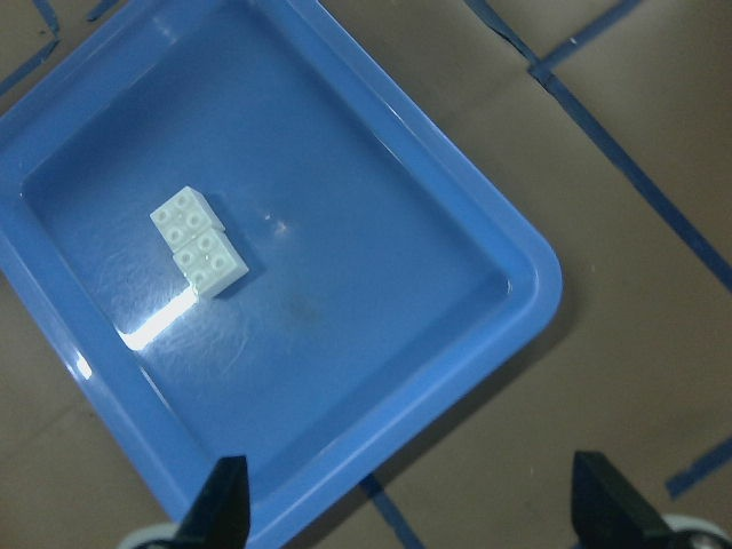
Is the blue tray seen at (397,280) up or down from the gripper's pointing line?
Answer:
Go up.
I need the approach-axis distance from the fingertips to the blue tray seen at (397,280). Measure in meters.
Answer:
0.174 m from the fingertips.
